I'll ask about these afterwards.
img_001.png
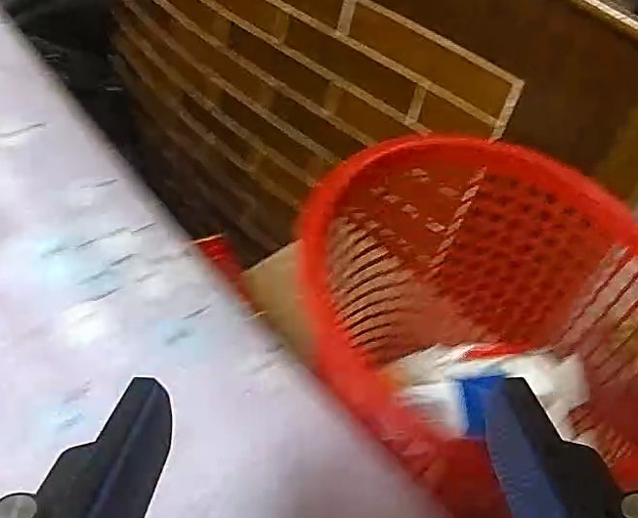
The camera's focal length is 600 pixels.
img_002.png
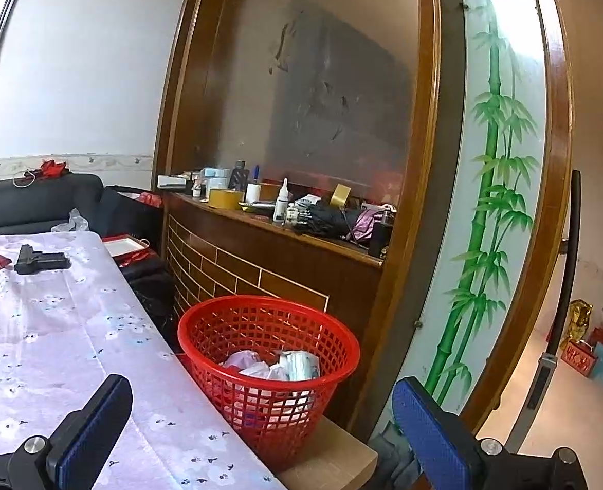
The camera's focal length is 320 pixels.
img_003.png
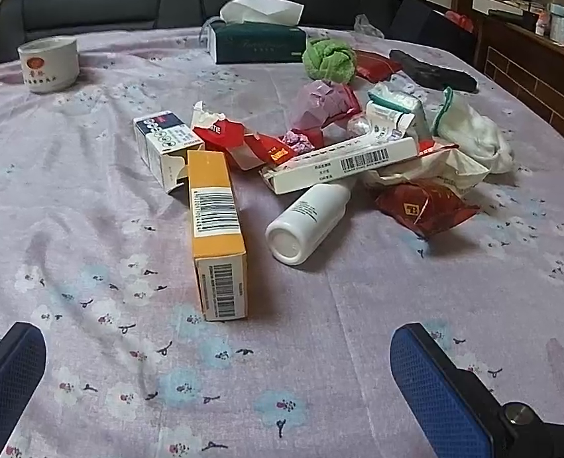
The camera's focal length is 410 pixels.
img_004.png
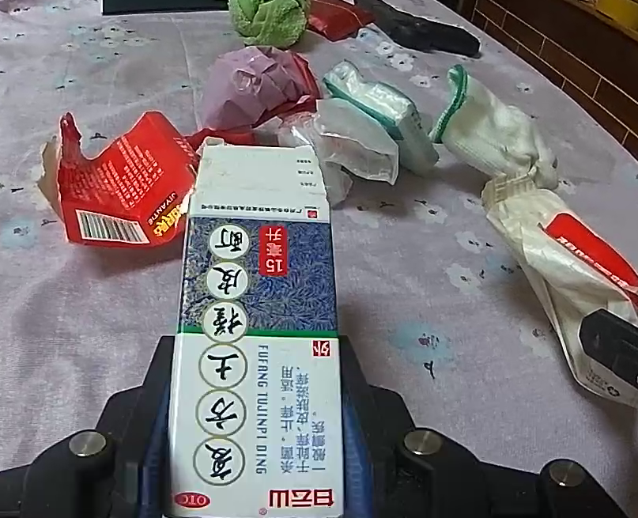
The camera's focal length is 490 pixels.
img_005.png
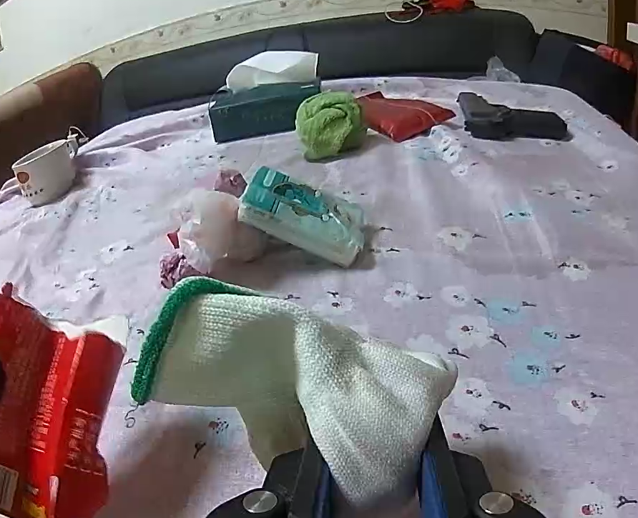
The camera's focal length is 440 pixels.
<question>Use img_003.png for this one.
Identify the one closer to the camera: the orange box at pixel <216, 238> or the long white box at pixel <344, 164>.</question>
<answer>Pretty sure it's the orange box.</answer>
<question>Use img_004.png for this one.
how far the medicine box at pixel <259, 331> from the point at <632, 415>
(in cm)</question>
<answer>About 19.7 cm.</answer>
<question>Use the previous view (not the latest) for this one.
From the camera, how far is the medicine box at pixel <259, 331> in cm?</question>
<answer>The depth is 10.0 cm.</answer>
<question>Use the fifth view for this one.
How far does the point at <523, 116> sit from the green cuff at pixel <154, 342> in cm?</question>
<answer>Just about 46.9 cm.</answer>
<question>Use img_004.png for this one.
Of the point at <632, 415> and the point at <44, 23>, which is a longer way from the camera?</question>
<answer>The point at <44, 23>, I'd say.</answer>
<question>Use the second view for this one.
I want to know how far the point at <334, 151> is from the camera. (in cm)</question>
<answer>I'd say 84.6 cm.</answer>
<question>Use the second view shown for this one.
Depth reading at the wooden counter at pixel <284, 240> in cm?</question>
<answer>Somewhere near 73.5 cm.</answer>
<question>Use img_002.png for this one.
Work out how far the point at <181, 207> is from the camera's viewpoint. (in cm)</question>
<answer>Its depth is about 119.3 cm.</answer>
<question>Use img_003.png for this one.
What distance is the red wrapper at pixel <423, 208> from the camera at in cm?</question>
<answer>25.9 cm from the camera.</answer>
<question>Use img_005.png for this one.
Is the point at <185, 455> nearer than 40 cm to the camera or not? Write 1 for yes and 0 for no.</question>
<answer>1</answer>
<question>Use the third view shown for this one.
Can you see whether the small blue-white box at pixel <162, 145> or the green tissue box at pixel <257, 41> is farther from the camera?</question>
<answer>It would be the green tissue box.</answer>
